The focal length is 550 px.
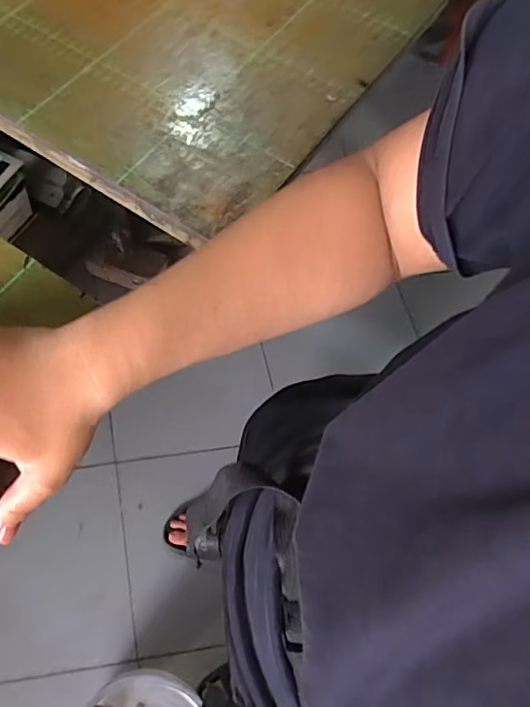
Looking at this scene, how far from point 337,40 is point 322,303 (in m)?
0.326

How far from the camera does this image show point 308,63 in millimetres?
498

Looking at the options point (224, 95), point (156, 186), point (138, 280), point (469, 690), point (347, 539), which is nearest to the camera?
point (469, 690)

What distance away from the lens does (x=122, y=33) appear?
1.598 ft

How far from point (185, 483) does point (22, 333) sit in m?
0.995

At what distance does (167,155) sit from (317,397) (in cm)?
23.6

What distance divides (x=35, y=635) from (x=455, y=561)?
1092mm

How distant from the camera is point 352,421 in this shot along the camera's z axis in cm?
28.1

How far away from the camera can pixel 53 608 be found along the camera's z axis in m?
1.040

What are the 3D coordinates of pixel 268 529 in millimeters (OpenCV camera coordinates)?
(-1, 104, 331)

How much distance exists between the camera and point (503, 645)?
199 millimetres

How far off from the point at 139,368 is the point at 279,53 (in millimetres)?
360

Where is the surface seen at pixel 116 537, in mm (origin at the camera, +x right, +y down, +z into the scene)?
(-323, 395, 1132)

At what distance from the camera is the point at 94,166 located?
41.1 cm

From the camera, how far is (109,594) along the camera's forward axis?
1088 mm

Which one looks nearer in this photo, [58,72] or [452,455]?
[452,455]

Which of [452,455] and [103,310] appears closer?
[452,455]

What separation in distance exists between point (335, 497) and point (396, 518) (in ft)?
0.158

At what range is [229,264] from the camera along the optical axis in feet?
0.968

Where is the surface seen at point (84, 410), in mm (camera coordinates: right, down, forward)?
(-92, 29, 265)

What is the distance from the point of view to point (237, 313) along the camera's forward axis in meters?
0.293

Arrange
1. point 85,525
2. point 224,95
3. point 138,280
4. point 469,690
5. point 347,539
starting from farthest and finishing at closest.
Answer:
point 138,280, point 85,525, point 224,95, point 347,539, point 469,690

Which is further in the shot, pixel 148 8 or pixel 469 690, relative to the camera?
pixel 148 8
